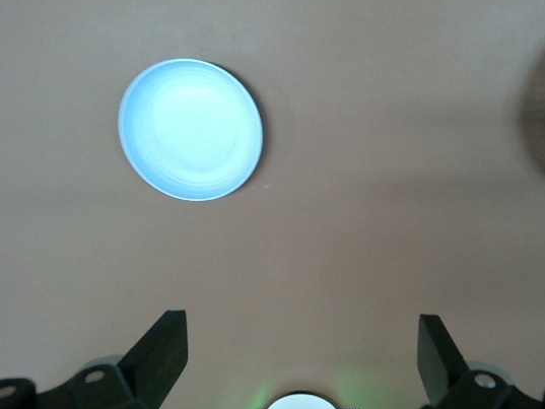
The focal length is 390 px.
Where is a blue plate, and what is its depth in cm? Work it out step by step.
Pixel: (190, 122)
Edges: (119, 129), (261, 129)
Span in the image = 261 − 119 = 142 px
Real span ≈ 19.9 cm
Distance = focal length × real span / span in the image = 390 × 19.9 / 142 = 54.7 cm
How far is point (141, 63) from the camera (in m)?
0.545
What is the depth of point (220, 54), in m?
0.541
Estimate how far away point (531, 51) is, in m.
0.537
